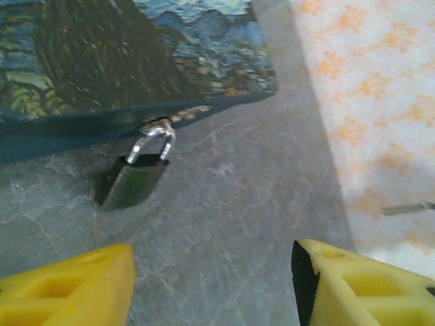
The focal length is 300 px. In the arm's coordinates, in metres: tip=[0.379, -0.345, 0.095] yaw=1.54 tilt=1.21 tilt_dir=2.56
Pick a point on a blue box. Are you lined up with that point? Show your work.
Blue box: at (86, 40)
Where the gripper would land, going straight down: (77, 268)
Error right in the picture ≈ -0.054 m, after correcting for the viewing angle (in raw pixels, the point is right of the landing spot)
Error up in the picture ≈ 0.051 m
Picture right, in the arm's axes = (cos(yaw), sin(yaw)) = (cos(1.54), sin(1.54)) = (0.031, 1.000)
Picture up, in the arm's axes = (-sin(yaw), cos(yaw)) = (-1.000, 0.031)
Move = error right * picture right + error up * picture up = -0.054 * (0.031, 1.000) + 0.051 * (-1.000, 0.031) = (-0.053, -0.052) m
New position = tip + move = (0.379, -0.345) + (-0.053, -0.052) = (0.326, -0.397) m
Length of the move = sqrt((-0.053)^2 + (-0.052)^2) = 0.074 m
Lined up (within 0.02 m)? 0.074 >= 0.02, so no
